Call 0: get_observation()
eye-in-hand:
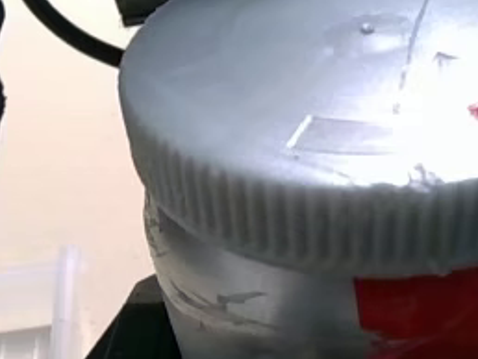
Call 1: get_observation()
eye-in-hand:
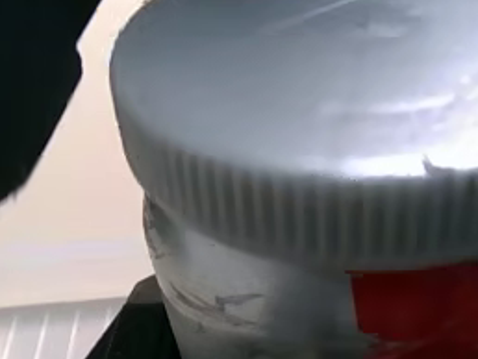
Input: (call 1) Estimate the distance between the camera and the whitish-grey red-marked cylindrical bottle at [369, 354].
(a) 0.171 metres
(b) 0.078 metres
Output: (b)
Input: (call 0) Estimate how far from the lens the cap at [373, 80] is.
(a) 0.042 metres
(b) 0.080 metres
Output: (b)
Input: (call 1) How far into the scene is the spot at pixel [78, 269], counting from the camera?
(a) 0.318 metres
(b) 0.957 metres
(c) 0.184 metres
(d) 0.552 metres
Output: (a)
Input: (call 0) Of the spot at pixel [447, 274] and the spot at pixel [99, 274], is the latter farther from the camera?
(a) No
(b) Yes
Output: (b)
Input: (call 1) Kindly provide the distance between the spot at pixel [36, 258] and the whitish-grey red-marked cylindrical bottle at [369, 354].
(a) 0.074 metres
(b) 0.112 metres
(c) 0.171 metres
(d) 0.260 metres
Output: (d)
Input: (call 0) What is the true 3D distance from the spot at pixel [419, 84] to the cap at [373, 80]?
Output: 0.005 metres
